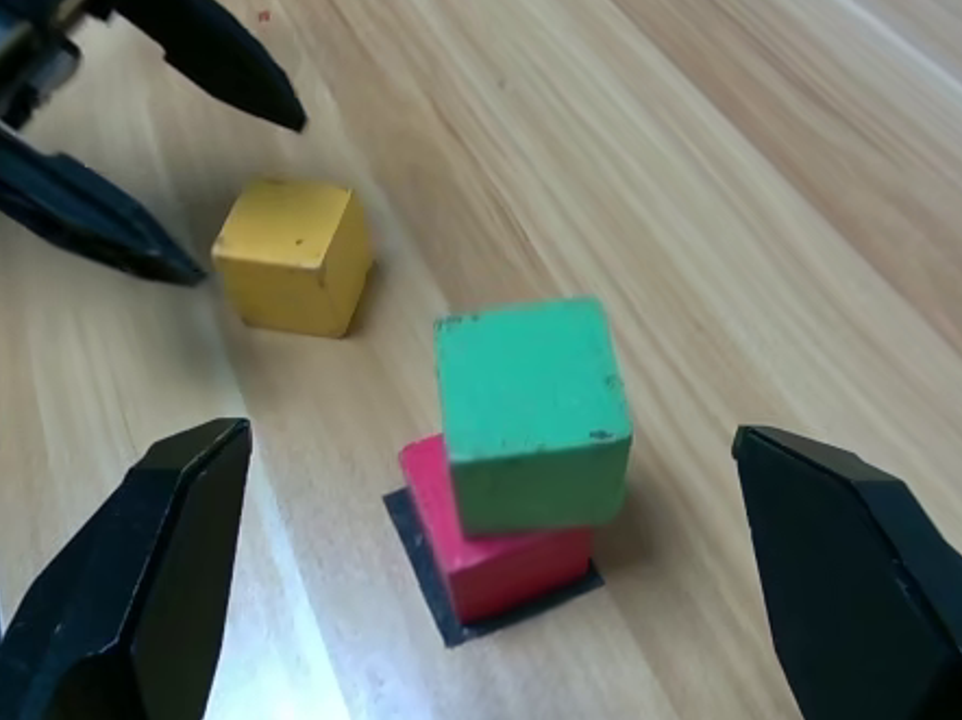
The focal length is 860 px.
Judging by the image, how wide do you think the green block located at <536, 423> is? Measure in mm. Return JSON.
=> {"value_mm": 40}
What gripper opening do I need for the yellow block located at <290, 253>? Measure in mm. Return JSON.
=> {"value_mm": 56}
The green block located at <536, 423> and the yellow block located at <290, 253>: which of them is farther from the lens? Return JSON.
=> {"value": "yellow block"}
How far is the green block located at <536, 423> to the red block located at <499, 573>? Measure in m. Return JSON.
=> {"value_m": 0.054}
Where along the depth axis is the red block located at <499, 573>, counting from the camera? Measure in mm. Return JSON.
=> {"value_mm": 225}
